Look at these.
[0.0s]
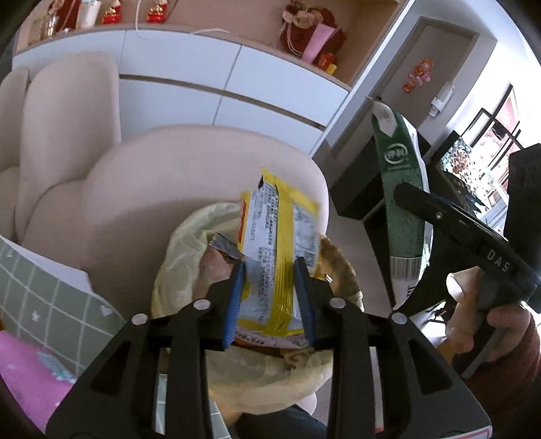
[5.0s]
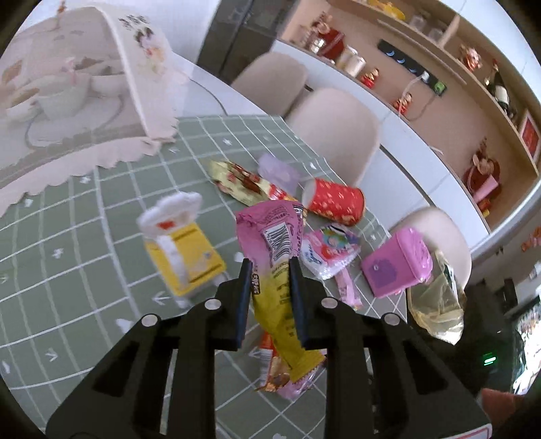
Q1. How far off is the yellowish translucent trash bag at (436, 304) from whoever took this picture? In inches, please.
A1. 11.2 in

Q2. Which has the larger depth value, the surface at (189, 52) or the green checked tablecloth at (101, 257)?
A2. the surface at (189, 52)

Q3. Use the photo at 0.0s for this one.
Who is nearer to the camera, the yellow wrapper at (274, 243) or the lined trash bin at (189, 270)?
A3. the yellow wrapper

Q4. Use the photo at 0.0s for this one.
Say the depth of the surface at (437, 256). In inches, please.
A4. 43.8 in

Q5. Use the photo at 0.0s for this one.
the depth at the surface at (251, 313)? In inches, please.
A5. 4.5 in

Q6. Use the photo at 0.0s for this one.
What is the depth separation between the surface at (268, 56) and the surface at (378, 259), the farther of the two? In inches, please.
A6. 42.9 in

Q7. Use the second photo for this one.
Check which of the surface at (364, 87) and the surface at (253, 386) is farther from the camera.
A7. the surface at (364, 87)

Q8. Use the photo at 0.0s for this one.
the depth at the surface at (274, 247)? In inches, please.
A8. 4.7 in

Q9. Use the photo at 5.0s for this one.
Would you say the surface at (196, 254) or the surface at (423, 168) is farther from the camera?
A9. the surface at (423, 168)

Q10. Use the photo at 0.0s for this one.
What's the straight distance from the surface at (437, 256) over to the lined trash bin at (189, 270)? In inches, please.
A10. 63.7 in

